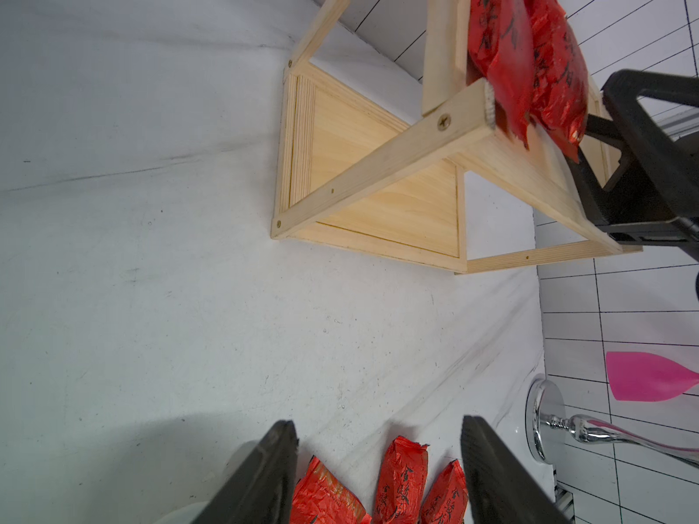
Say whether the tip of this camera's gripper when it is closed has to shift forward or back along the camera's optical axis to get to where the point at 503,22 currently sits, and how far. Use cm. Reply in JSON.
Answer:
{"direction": "forward", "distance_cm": 3.2}

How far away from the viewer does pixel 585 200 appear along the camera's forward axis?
0.176m

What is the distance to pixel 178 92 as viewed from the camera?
26.2 centimetres

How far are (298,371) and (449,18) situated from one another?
278 millimetres

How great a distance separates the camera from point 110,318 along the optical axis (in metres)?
0.219

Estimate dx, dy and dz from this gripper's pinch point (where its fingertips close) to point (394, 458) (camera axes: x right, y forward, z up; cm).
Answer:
(4.4, 22.9, -15.4)

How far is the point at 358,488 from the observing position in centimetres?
31.8

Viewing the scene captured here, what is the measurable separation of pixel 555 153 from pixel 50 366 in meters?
0.345

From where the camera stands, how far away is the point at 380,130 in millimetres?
376

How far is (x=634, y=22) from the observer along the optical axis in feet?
1.234

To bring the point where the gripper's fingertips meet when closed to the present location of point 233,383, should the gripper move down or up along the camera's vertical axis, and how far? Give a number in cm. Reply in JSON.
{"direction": "down", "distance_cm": 4.6}

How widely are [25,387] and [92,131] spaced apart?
162 millimetres

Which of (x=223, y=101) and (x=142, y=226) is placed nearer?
(x=142, y=226)

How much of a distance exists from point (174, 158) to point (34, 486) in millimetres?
218

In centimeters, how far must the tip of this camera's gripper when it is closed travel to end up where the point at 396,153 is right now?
12.2

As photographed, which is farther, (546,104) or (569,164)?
(569,164)

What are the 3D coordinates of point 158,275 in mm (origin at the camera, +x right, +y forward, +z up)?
(-145, 237, -10)

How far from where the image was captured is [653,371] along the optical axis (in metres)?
0.449

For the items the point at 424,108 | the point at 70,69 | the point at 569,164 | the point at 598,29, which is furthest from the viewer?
the point at 598,29

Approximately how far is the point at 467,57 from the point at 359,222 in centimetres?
21.3

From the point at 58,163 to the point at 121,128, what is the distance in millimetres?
46

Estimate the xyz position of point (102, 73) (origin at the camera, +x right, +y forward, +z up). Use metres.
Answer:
(-0.181, 0.234, 0.131)

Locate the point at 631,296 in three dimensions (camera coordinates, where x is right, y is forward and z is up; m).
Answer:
(0.573, 0.554, -0.066)

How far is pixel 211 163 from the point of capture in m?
0.270

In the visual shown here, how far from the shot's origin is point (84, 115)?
0.737 feet

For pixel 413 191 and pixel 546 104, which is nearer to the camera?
pixel 546 104

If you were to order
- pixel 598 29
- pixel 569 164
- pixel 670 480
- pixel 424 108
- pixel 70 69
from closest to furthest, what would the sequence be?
pixel 424 108
pixel 569 164
pixel 70 69
pixel 598 29
pixel 670 480
